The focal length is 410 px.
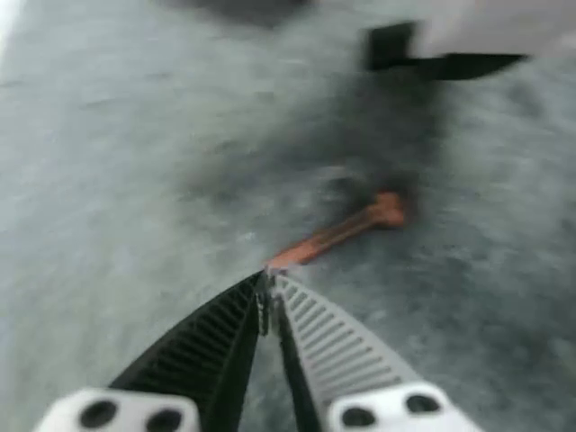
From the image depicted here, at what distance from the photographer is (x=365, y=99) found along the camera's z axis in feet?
0.655

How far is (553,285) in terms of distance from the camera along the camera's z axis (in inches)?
6.09

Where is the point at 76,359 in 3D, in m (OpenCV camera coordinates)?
(-0.145, 0.098, 0.278)

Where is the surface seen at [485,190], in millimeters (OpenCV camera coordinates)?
(82, -11, 170)

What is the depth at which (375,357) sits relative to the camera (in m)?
0.089

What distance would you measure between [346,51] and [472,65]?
8.2 cm

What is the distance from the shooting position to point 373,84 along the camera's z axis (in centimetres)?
19.9

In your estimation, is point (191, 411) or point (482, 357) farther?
point (482, 357)

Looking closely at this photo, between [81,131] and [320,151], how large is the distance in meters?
0.203

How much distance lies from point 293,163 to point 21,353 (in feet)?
0.865

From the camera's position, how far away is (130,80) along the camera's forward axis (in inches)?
11.39

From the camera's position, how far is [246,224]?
0.736ft

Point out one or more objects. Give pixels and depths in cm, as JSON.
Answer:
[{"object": "copper bolt", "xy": [343, 227], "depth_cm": 19.7}]

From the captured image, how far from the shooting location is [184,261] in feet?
0.795

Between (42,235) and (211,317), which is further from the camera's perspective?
(42,235)

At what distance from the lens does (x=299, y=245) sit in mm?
205

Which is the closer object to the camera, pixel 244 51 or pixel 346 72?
pixel 346 72

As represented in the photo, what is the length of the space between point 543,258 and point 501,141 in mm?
50
